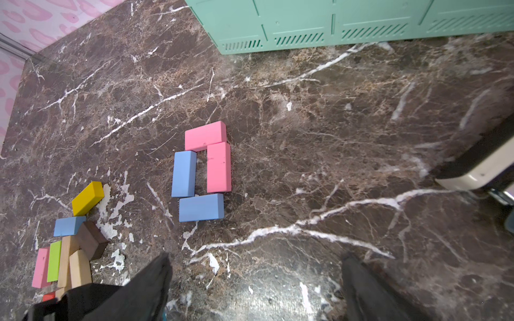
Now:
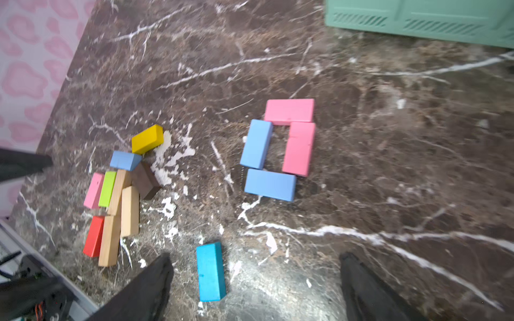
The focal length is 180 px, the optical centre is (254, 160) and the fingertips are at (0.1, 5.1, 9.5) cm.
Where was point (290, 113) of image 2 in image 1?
[205, 138]
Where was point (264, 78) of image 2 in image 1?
[182, 111]
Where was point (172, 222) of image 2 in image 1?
[124, 274]
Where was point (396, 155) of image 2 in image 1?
[294, 150]
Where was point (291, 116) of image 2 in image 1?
[205, 141]
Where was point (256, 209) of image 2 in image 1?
[196, 234]
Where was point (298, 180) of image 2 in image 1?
[224, 196]
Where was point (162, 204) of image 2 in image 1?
[112, 258]
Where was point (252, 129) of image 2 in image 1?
[176, 161]
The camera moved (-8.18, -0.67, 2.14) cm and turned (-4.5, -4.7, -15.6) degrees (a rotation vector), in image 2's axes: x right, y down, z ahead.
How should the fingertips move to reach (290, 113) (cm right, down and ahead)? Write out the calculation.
Same point in image 1: (205, 138)
Lens distortion: small
Without the rotation = (205, 138) rotated by (4.5, 4.7, 15.6) degrees = (229, 114)
Shift in x = 229 - 290 = -61 px
Pixels from centre = 229 - 254 = -25 px
Depth = (focal length * move right - pixels from centre * move ahead) / shift = (180 * (-8.18) - (-25) * 2.14) / (-61) = (-1472.4 - (-53.5)) / (-61) = -1418.9 / (-61) = 23.3 cm
Right of the camera ≈ 4.6 cm
Down from the camera ≈ -5.7 cm
Offset = (right, down, depth) - fingertips = (4.6, -5.7, 23.3) - (0.1, 5.1, 9.5) = (4.5, -10.8, 13.8) cm
Between the fingers? no
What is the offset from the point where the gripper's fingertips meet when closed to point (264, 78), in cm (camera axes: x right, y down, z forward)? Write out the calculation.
Same point in image 1: (182, 111)
Lens distortion: small
Without the rotation = (182, 111) rotated by (4.5, 4.7, 15.6) degrees = (214, 81)
Shift in x = 214 - 264 = -50 px
Pixels from centre = 214 - 254 = -40 px
Depth = (focal length * move right - pixels from centre * move ahead) / shift = (180 * (-8.18) - (-40) * 2.14) / (-50) = (-1472.4 - (-85.6)) / (-50) = -1386.8 / (-50) = 27.7 cm
Right of the camera ≈ 1.5 cm
Down from the camera ≈ -11.8 cm
Offset = (right, down, depth) - fingertips = (1.5, -11.8, 27.7) - (0.1, 5.1, 9.5) = (1.4, -16.9, 18.2) cm
Between the fingers? no
